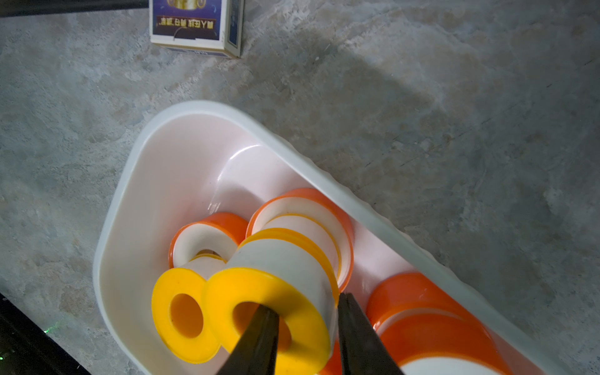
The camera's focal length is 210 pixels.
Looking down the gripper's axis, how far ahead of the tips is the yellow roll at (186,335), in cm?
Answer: That'd be 1.8 cm.
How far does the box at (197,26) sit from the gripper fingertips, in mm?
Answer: Looks like 165 mm.
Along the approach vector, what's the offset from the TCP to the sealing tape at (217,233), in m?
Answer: 0.054 m ahead.
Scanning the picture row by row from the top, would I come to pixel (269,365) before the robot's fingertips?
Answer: Nope.
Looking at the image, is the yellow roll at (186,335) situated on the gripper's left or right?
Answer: Looks like left.
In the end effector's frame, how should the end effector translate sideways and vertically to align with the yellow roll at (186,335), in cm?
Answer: Go 7.7 cm left and 5.4 cm down.
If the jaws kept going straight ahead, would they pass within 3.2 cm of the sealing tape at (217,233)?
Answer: Nope.
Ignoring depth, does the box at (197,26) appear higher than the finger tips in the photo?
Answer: Yep.
